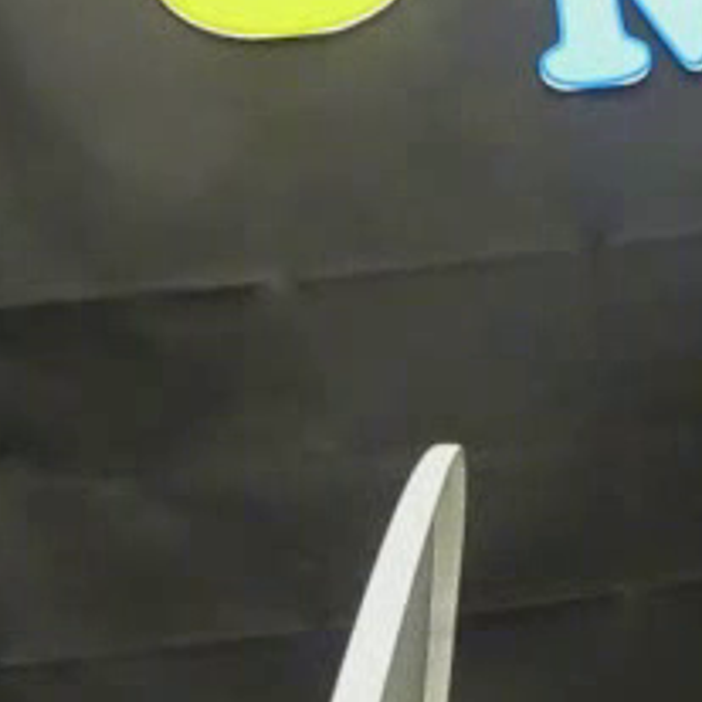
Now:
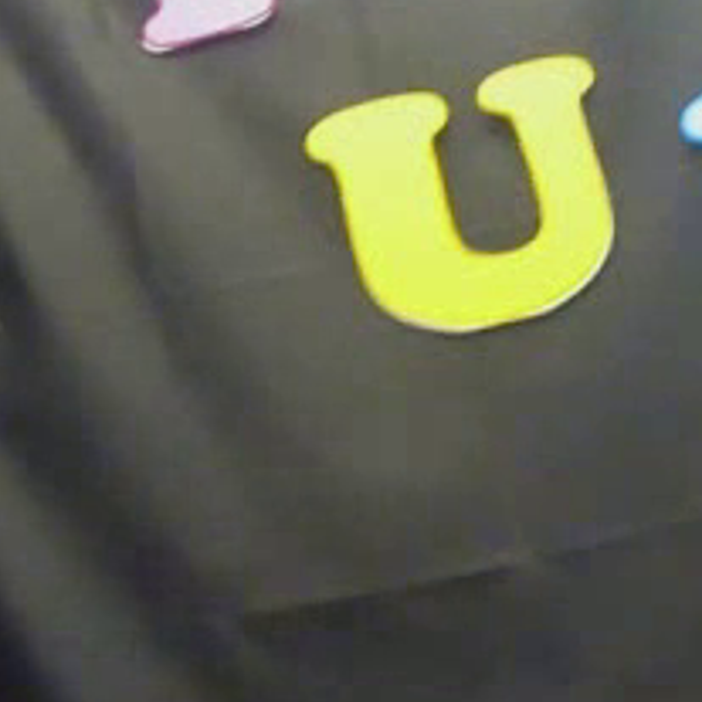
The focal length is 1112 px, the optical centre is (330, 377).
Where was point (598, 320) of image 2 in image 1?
[385, 48]
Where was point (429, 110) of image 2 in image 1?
out of view
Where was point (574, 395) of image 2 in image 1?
[349, 118]
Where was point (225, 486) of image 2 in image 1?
out of view
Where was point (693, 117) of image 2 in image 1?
out of view
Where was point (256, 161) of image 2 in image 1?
out of view
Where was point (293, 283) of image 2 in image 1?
out of view
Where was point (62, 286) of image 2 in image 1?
out of view
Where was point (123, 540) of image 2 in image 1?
out of view
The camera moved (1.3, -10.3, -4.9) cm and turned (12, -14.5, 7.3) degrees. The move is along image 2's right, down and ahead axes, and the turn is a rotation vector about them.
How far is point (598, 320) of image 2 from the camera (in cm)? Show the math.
In image 1: (385, 48)
Lens distortion: too large to triangulate
Estimated depth ≈ 119.6 cm
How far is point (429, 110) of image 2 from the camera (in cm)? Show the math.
In image 1: out of view, so can't triangulate
Estimated depth ≈ 130.7 cm
